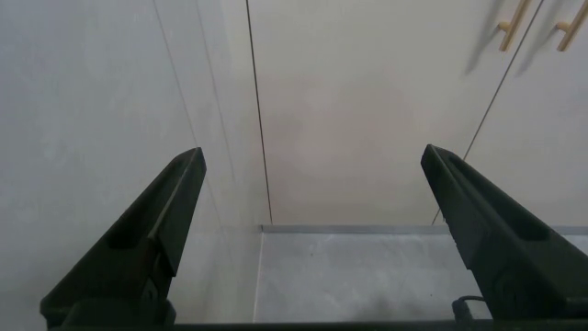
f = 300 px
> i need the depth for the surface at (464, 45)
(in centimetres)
43
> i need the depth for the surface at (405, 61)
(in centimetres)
44
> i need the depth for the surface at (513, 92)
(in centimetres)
48
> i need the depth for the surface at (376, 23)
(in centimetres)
40
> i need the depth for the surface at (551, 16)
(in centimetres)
40
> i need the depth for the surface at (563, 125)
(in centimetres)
53
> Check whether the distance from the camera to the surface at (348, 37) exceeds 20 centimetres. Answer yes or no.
Yes.
